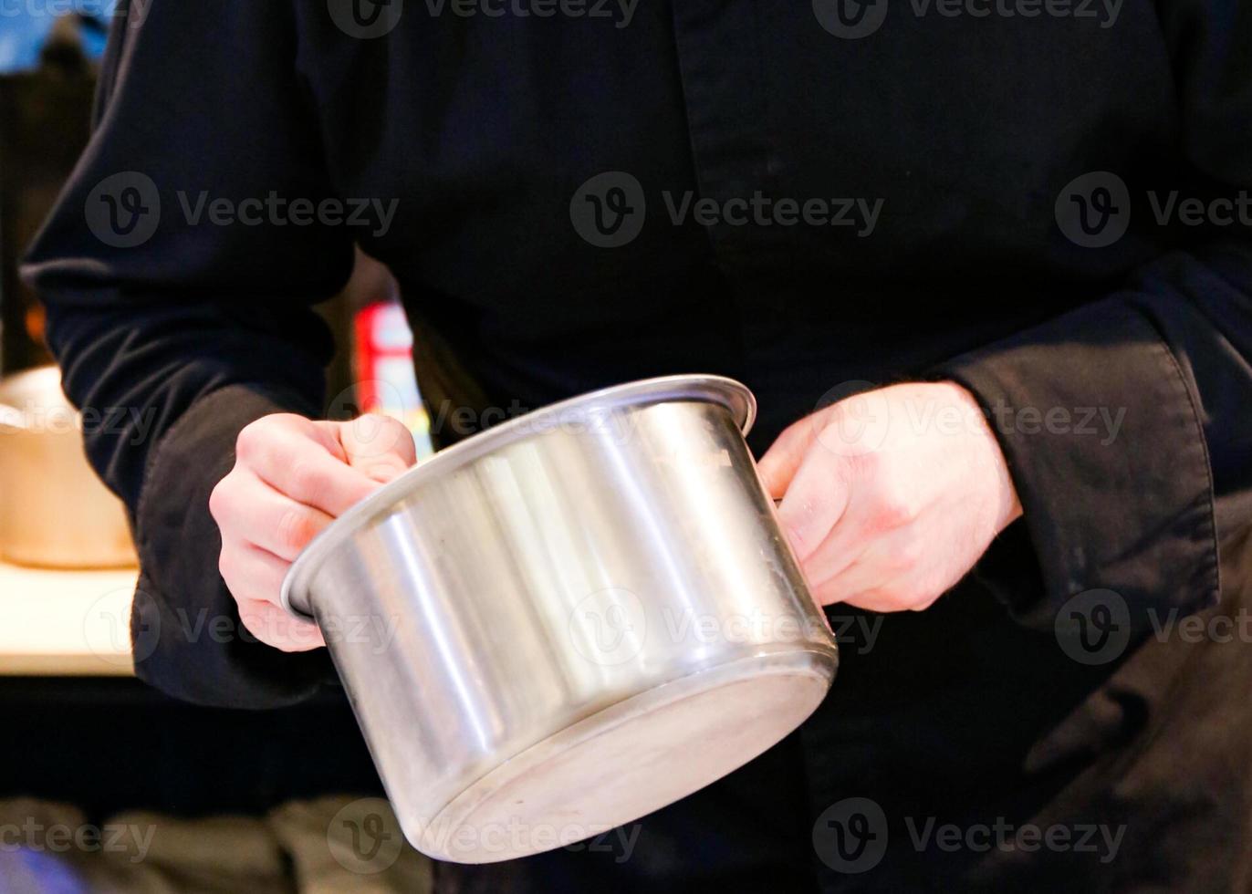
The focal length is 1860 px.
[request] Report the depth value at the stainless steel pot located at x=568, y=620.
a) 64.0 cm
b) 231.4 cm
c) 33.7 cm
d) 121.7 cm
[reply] a) 64.0 cm
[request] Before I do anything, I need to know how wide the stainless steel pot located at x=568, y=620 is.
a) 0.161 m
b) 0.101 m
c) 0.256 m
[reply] a) 0.161 m
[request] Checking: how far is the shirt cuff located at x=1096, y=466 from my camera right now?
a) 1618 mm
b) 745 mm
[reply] b) 745 mm
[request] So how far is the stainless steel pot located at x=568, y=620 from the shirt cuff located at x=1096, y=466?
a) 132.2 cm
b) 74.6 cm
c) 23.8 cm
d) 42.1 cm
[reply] c) 23.8 cm
